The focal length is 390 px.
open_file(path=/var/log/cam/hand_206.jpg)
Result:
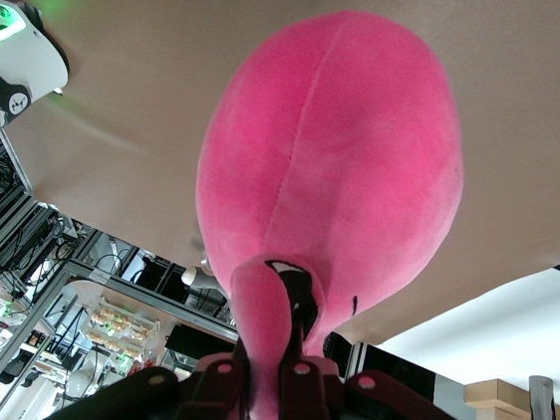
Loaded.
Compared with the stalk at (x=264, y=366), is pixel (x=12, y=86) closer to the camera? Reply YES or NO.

NO

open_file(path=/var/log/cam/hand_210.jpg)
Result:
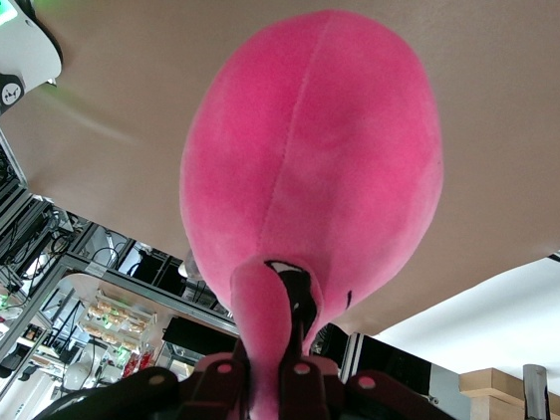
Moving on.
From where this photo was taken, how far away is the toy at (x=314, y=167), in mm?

172 millimetres

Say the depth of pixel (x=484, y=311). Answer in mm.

929 millimetres

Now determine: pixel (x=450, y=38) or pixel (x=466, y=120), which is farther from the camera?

Pixel (x=466, y=120)

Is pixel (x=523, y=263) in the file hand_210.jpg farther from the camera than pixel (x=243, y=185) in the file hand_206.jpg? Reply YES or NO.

YES

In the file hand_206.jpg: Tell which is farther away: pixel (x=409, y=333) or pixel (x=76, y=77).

Pixel (x=409, y=333)

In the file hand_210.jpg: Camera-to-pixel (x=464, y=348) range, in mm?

1145 millimetres

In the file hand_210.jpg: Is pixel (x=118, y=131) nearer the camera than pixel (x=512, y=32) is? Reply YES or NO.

NO

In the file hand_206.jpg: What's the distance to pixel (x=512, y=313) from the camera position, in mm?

859 millimetres

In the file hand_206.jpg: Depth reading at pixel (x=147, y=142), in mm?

790 millimetres

